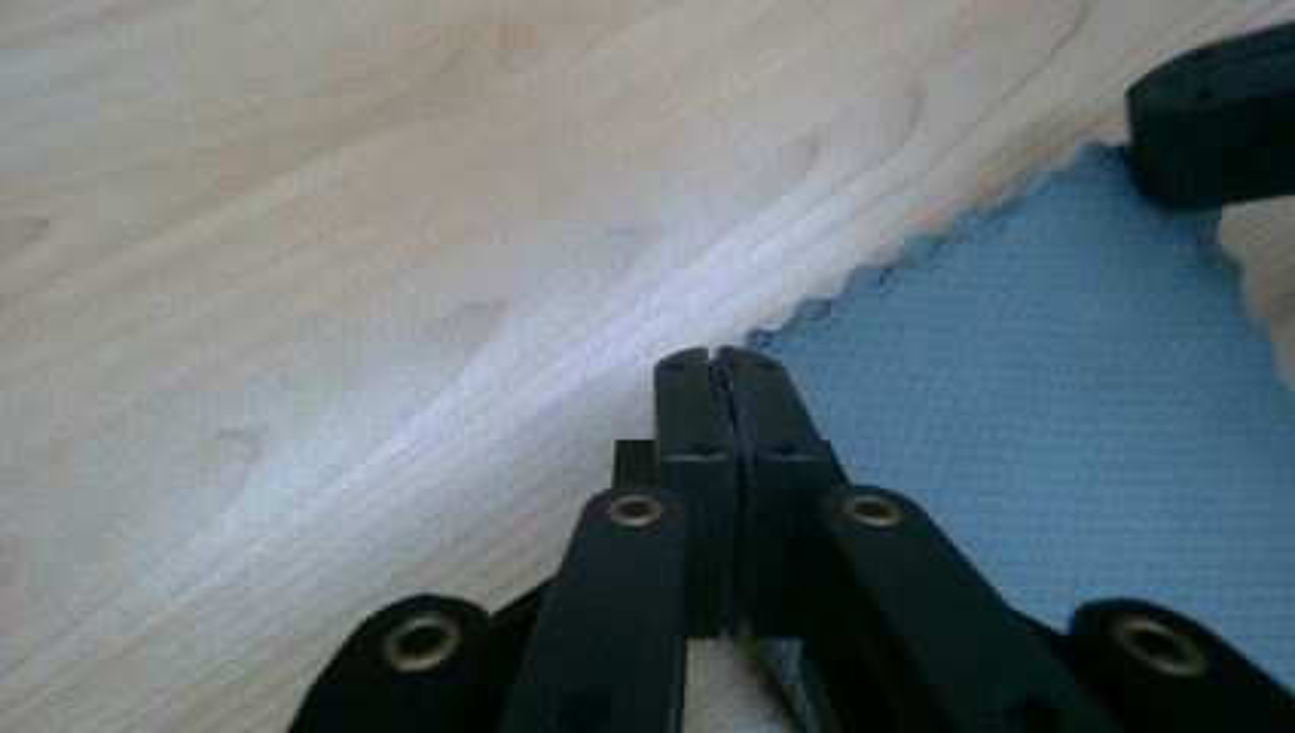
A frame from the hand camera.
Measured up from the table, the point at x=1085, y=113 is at 0.000 meters.
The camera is 0.124 meters above the table.
